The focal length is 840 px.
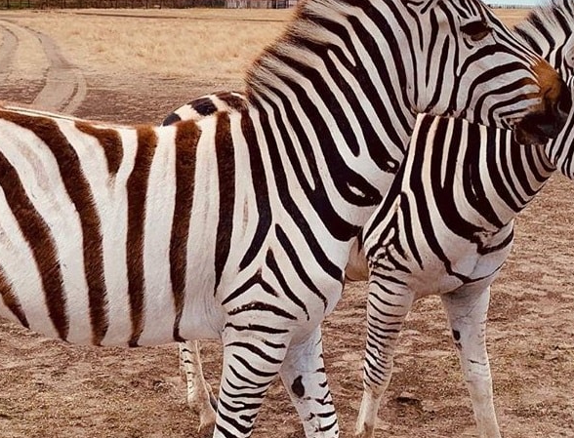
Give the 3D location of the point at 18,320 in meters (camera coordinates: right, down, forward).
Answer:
(-1.20, 0.45, 3.70)

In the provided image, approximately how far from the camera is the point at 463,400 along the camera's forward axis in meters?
5.90

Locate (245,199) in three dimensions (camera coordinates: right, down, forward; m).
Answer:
(-0.18, -0.08, 3.58)

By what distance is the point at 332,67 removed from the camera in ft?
11.9

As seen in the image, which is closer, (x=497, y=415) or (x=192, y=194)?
(x=192, y=194)

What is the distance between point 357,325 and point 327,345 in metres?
0.58

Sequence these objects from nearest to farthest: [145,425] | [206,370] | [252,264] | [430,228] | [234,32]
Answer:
[252,264]
[430,228]
[145,425]
[206,370]
[234,32]

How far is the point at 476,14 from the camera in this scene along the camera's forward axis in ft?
11.6

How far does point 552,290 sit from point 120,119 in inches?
425

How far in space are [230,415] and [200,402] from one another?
6.46 ft

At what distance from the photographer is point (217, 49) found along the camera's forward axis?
3680 centimetres

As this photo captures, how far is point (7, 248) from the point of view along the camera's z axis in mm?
3480

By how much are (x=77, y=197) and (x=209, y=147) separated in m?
0.60

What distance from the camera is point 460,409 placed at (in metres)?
5.77

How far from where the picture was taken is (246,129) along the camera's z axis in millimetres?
3705

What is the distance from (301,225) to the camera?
11.6 feet

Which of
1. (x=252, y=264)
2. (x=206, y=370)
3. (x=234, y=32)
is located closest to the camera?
(x=252, y=264)

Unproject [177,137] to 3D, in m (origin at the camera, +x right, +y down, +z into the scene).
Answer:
(-0.49, -0.37, 3.72)

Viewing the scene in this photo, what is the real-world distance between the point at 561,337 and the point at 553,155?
3.49 meters

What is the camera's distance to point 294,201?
3556 mm

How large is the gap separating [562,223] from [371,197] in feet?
24.7

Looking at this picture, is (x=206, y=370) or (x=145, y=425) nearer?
(x=145, y=425)

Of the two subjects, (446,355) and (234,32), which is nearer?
(446,355)
